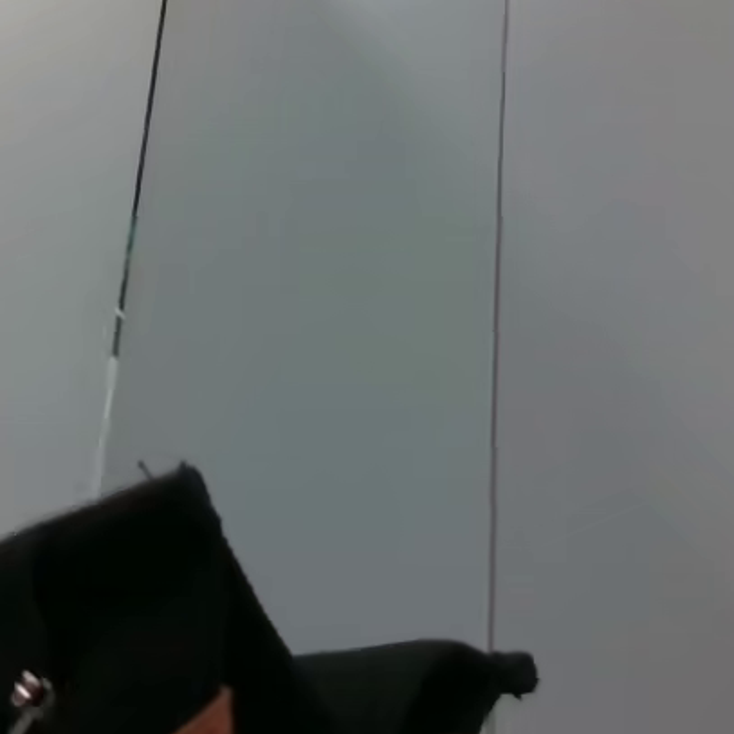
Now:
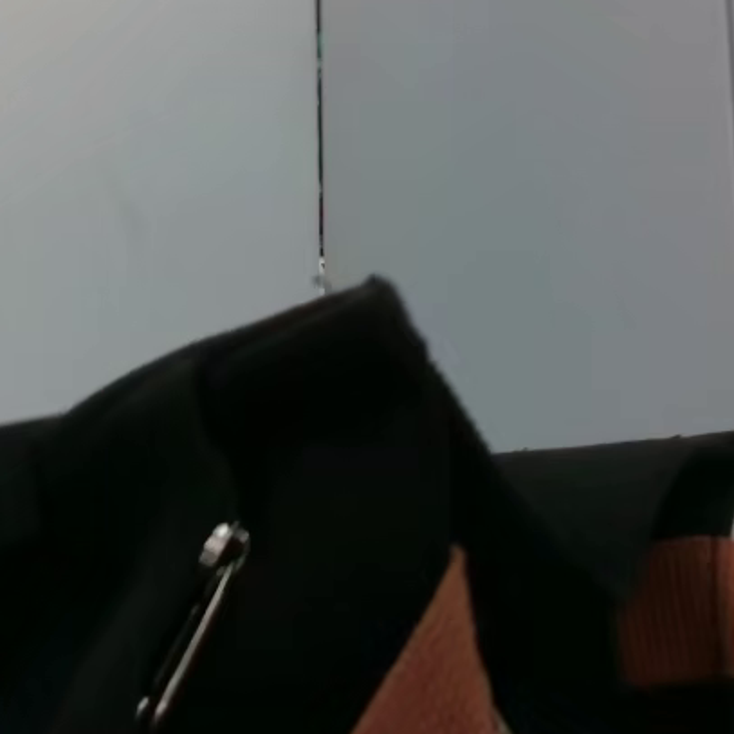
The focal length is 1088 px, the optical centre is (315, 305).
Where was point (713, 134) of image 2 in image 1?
[477, 402]
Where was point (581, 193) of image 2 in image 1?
[360, 437]
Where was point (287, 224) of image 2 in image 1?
[74, 429]
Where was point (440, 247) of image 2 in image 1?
[225, 471]
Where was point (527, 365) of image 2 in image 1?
[295, 593]
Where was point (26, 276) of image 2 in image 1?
out of view
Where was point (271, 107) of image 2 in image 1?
[76, 315]
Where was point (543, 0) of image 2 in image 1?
[343, 264]
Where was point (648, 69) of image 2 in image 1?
[427, 338]
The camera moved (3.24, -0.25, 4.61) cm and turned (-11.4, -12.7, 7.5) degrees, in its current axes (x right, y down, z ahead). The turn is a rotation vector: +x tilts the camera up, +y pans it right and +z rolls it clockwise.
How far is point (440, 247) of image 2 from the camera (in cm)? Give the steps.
Match in image 1: (225, 471)
Lens distortion: small
With the camera's turn undone = (225, 471) rotated by (11.4, 12.7, -7.5) degrees = (475, 248)
Disparity in x = 475 - 440 = 35 px
Pixels from centre = 475 - 315 = 160 px
Depth = (focal length · move right - pixels from centre · move ahead) / disparity = (1088 · 3.24 - 160 · 4.61) / 35 = (3525.12 - 737.6) / 35 = 2787.52 / 35 = 79.6 cm
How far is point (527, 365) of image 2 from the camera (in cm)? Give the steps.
Match in image 1: (295, 593)
Lens distortion: small
With the camera's turn undone = (295, 593) rotated by (11.4, 12.7, -7.5) degrees = (560, 358)
Disparity in x = 560 - 527 = 33 px
Pixels from centre = 560 - 315 = 245 px
Depth = (focal length · move right - pixels from centre · move ahead) / disparity = (1088 · 3.24 - 245 · 4.61) / 33 = (3525.12 - 1129.45) / 33 = 2395.67 / 33 = 72.6 cm
